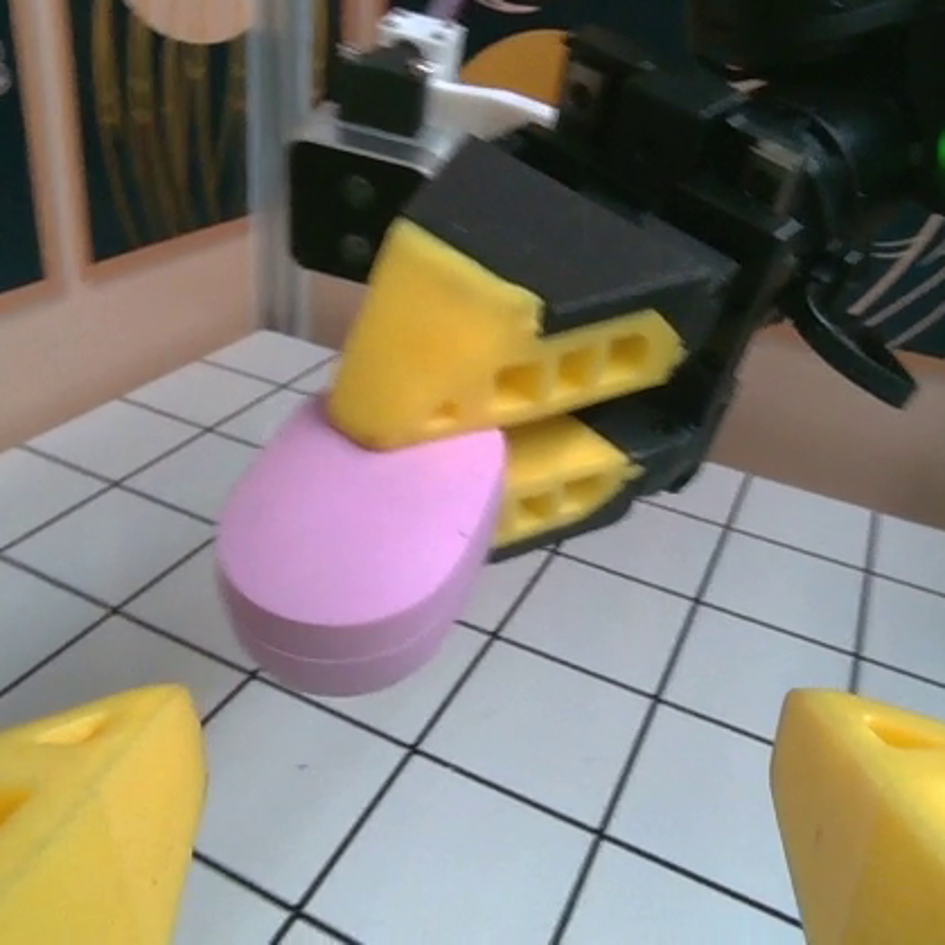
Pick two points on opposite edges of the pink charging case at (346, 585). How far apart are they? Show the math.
Real span ≈ 4.0 cm
Edge pixels: (327, 696), (370, 452)
Apparent span = sqrt((370 - 327)^2 + (696 - 452)^2) = 248 px
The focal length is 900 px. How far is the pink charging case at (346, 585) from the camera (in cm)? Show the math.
Depth = focal length * real span / apparent span = 900 * 4.0 / 248 = 14.5 cm
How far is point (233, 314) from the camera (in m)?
0.90
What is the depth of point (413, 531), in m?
0.14
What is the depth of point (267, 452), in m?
0.15
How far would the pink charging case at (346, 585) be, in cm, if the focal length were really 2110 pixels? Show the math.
Depth = focal length * real span / apparent span = 2110 * 4.0 / 248 = 34.0 cm
